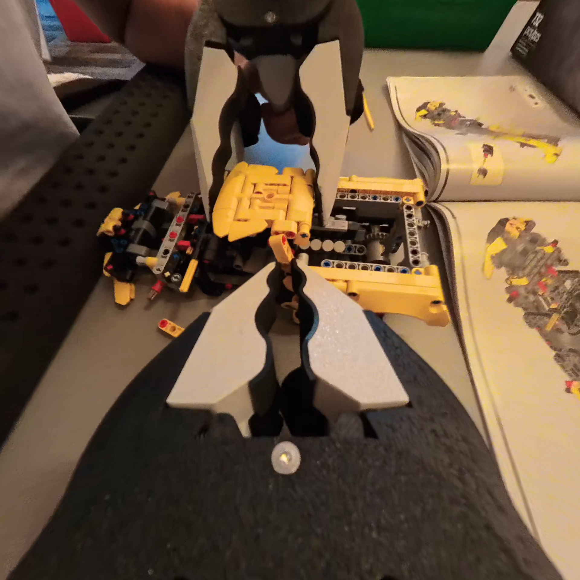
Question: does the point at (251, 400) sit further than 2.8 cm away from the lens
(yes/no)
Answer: Yes.

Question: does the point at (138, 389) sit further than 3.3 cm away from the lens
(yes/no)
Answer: Yes.

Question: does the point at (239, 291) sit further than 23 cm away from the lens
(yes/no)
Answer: No.

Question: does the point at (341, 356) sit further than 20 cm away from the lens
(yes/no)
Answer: No.

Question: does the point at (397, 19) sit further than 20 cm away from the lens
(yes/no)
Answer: Yes.

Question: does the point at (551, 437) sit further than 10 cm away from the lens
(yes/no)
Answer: Yes.

